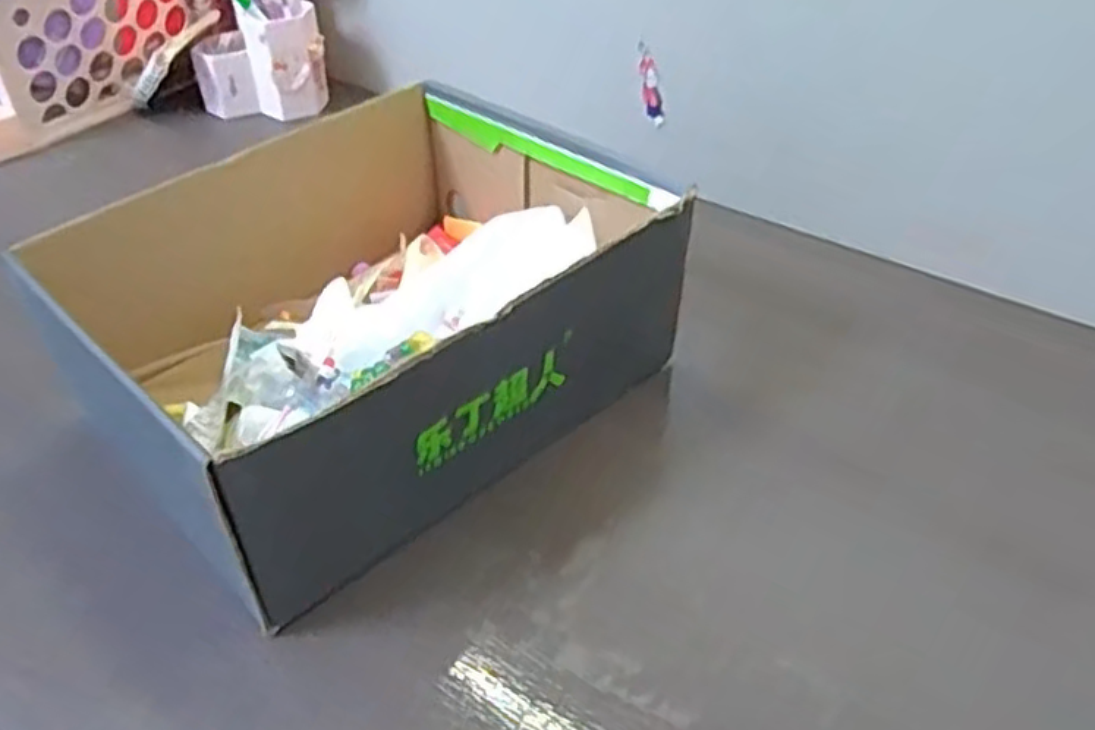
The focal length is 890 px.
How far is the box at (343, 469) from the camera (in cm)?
49.1
